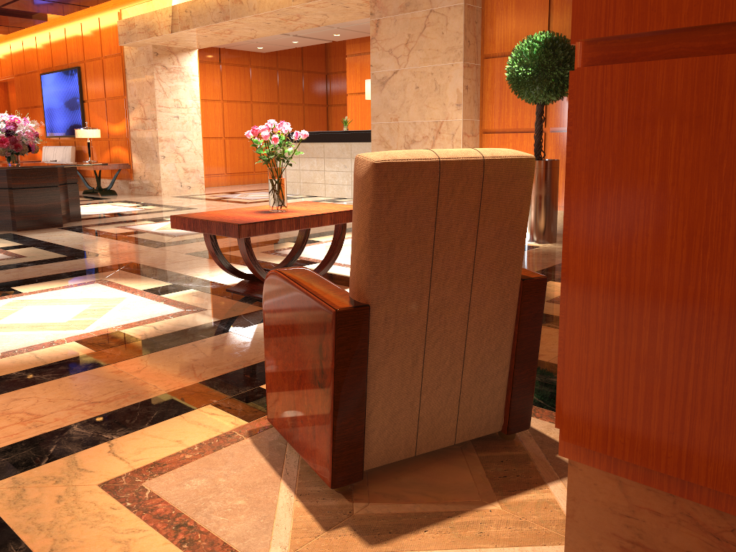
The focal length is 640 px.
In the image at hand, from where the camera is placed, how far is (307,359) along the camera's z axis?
5.95ft

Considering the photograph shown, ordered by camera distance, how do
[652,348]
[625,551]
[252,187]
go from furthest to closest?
1. [252,187]
2. [625,551]
3. [652,348]

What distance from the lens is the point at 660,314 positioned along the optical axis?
1.15m

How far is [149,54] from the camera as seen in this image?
11.6 m

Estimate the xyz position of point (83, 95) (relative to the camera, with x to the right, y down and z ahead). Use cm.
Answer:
(-601, -327, 1346)

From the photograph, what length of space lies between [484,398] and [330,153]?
935 cm

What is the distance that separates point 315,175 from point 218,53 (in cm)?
446

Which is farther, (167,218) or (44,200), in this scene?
(167,218)

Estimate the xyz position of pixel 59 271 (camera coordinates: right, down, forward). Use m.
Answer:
(-2.44, 0.16, 5.02)

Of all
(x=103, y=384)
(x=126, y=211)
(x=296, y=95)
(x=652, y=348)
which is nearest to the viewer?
(x=652, y=348)

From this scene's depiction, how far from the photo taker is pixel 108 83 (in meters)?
12.7

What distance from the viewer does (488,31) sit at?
6868mm

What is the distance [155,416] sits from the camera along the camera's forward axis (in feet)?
7.68

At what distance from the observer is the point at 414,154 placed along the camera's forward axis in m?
1.64

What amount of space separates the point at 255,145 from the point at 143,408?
2099mm

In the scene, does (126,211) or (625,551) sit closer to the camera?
(625,551)

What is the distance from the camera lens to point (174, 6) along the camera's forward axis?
1023 cm

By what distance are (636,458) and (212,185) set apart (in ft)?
44.6

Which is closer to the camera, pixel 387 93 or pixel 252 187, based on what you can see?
pixel 387 93

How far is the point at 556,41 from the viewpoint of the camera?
18.7ft

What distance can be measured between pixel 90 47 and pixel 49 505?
13077mm

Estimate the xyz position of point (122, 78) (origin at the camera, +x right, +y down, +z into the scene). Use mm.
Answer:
(-4727, -3309, 12266)

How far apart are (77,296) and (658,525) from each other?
3.86 meters
